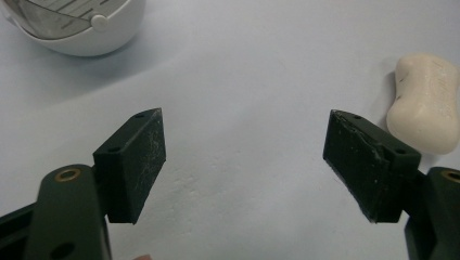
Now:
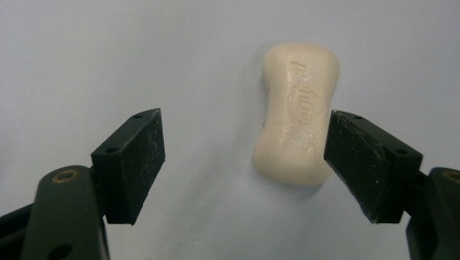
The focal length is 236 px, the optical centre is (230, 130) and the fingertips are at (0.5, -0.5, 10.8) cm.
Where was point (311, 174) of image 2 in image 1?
[449, 136]
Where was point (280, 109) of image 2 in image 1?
[423, 86]
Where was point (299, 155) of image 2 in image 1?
[440, 119]
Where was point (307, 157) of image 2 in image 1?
[446, 122]
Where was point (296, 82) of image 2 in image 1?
[436, 74]
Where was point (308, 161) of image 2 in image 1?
[447, 126]
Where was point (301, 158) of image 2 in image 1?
[441, 122]
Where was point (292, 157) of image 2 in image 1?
[433, 118]
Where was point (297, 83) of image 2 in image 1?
[436, 75]
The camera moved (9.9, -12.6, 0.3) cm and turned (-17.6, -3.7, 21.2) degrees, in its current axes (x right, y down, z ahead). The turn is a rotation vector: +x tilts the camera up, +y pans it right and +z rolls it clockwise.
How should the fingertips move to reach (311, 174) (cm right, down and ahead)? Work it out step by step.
In image 1: (449, 136)
Lens distortion: small
With the camera's turn undone = (449, 136) rotated by (17.6, 3.7, -21.2) degrees = (474, -38)
Disparity in y = -38 - 174 = -212 px
Pixels from centre = -38 - 130 = -168 px
Depth = (focal length * move down - pixels from centre * move ahead) / disparity = (236 * (-12.6) - (-168) * 0.3) / (-212) = (-2973.6 - (-50.4)) / (-212) = -2923.2 / (-212) = 13.8 cm
Right of the camera = (x - centre x) * depth / focal length = (311 - 230) * 13.8 / 236 = 4.7 cm
Down from the camera = (y - centre y) * depth / focal length = (174 - 130) * 13.8 / 236 = 2.6 cm
From the fingertips = (right, down, depth) - fingertips = (4.7, 2.6, 13.8) - (0.5, -0.5, 10.8) = (4.2, 3.1, 3.0) cm
Would the fingertips close on that exact spot? no
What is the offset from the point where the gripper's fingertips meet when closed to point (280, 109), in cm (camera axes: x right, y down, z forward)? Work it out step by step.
In image 1: (423, 86)
Lens distortion: small
With the camera's turn undone = (423, 86) rotated by (17.6, 3.7, -21.2) degrees = (436, -92)
Disparity in y = -92 - 109 = -201 px
Pixels from centre = -92 - 130 = -222 px
Depth = (focal length * move down - pixels from centre * move ahead) / disparity = (236 * (-12.6) - (-222) * 0.3) / (-201) = (-2973.6 - (-66.6)) / (-201) = -2907 / (-201) = 14.5 cm
Right of the camera = (x - centre x) * depth / focal length = (280 - 230) * 14.5 / 236 = 3.1 cm
Down from the camera = (y - centre y) * depth / focal length = (109 - 130) * 14.5 / 236 = -1.3 cm
From the fingertips = (right, down, depth) - fingertips = (3.1, -1.3, 14.5) - (0.5, -0.5, 10.8) = (2.6, -0.8, 3.7) cm
Would the fingertips close on that exact spot? no
